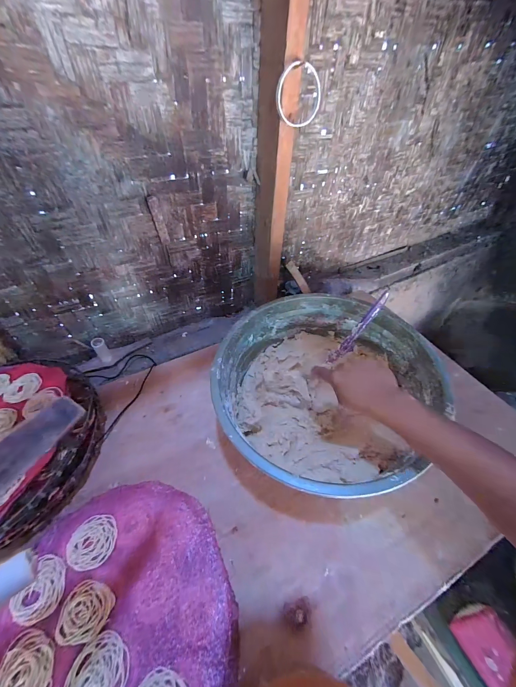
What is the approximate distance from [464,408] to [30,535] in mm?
939

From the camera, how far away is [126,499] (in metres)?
0.498

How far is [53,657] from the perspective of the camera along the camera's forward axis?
37.7 cm

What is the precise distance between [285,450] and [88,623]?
1.265 feet

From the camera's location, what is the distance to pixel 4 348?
2.126ft

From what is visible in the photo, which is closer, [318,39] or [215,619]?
[215,619]

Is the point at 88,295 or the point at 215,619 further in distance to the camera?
the point at 88,295

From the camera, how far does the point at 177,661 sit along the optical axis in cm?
37.6

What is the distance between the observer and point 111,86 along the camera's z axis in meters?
0.465

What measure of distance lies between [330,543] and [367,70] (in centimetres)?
101.4

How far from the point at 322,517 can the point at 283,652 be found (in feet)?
0.597

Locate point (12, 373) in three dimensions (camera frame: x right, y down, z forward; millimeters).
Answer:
(-572, 71, 628)

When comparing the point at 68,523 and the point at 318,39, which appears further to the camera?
the point at 318,39

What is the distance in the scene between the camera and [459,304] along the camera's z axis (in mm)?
1710

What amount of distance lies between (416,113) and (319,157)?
1.100 ft

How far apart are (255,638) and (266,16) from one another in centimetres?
101.1

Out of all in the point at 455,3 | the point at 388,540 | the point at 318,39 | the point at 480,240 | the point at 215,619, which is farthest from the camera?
the point at 480,240

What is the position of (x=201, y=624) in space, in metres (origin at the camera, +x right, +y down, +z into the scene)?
(-0.084, 0.417, 0.399)

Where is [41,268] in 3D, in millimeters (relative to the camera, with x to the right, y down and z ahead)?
(-505, -175, 630)

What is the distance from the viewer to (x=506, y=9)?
2.344ft

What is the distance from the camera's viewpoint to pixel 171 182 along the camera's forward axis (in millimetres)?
618

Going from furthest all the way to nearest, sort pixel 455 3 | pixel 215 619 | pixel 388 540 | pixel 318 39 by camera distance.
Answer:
pixel 455 3
pixel 318 39
pixel 388 540
pixel 215 619

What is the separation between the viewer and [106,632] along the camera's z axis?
1.292 feet
